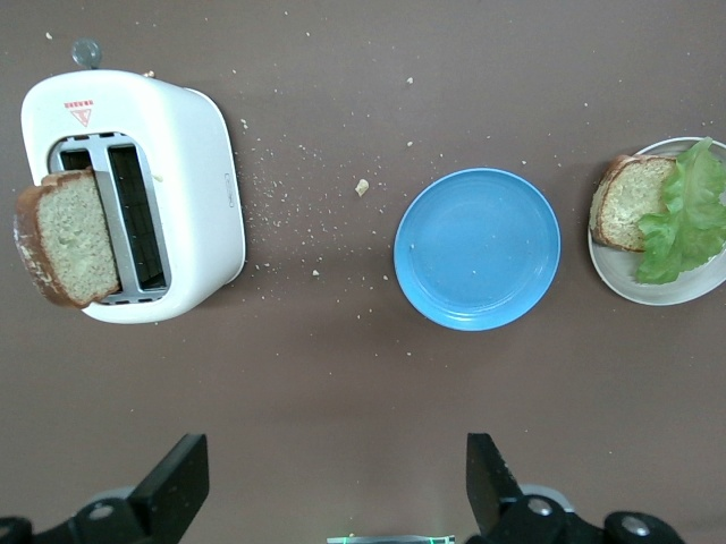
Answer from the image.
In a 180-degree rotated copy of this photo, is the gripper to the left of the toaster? yes
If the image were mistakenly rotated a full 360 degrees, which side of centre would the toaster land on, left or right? left
